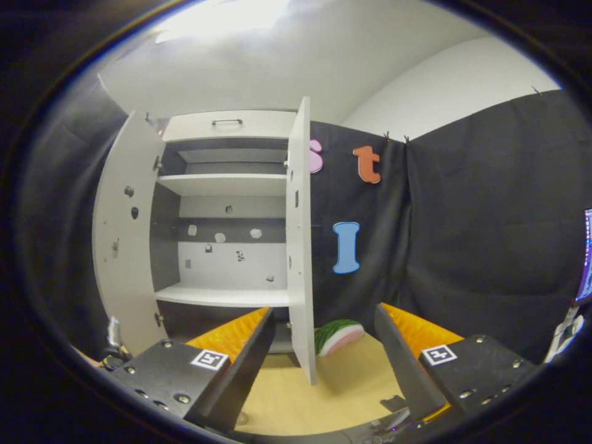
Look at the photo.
> Find the depth of the watermelon-slice toy at pixel column 337, row 336. Tell me briefly.
Looks like 682 millimeters.
> Measure how far the watermelon-slice toy at pixel column 337, row 336 and the spot at column 318, row 324 are from each other. Tell me briefly.
Around 281 millimeters, point to point.
> Is distance camera to the cabinet at pixel column 221, row 246 smaller than 2000 millimeters?
Yes
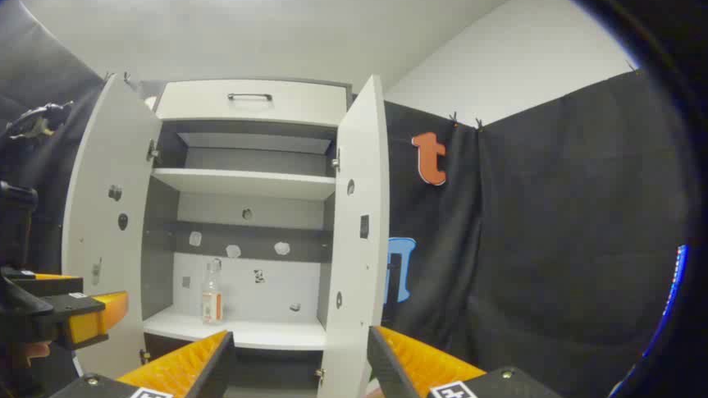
> Find the depth of the bottle at pixel column 212, row 293. Tell me briefly.
Looks like 600 millimeters.
> Measure how far the spot at column 426, row 196 and the bottle at pixel column 212, row 293 are from each other. Tell me briefly.
Around 933 millimeters, point to point.
> Is distance camera to the spot at column 128, row 185 smaller than 270 millimeters?
No
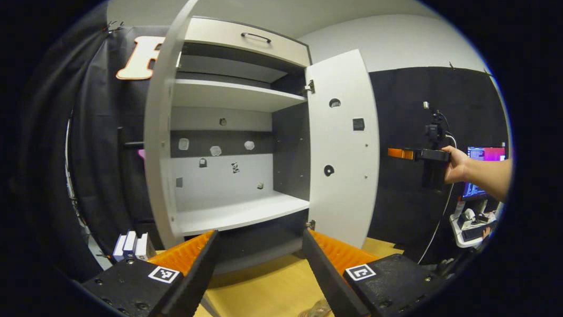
> Find the depth of the spot at column 271, row 152. Tell me briefly.
Looks like 808 millimeters.
> Measure how far the spot at column 360, row 134 and the spot at column 271, row 152 are from each other. Tell me briefly.
Around 463 millimeters, point to point.
> Is distance camera to the spot at column 207, row 57 smaller than 200 millimeters?
No
